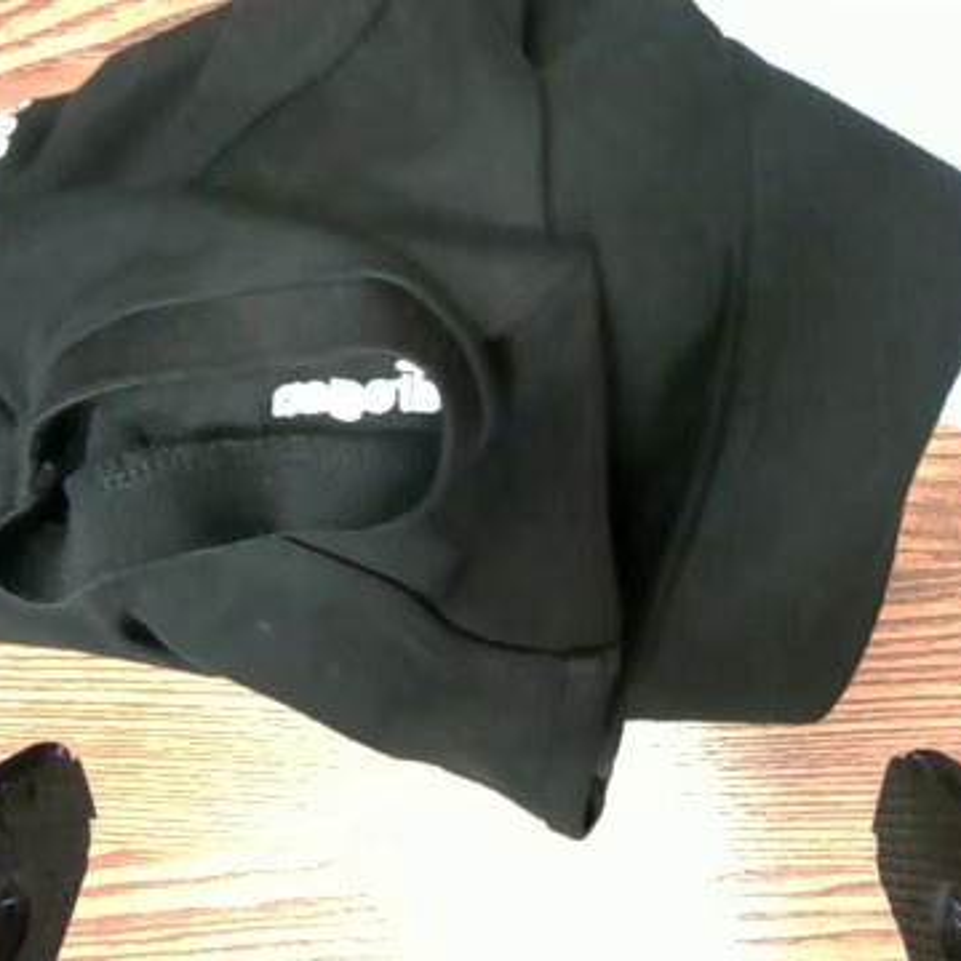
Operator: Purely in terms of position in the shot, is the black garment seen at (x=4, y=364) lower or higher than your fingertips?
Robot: Higher
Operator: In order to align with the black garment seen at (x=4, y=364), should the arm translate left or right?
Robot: Left
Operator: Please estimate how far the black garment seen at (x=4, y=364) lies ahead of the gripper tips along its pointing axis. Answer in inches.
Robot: Approx. 5.7 in
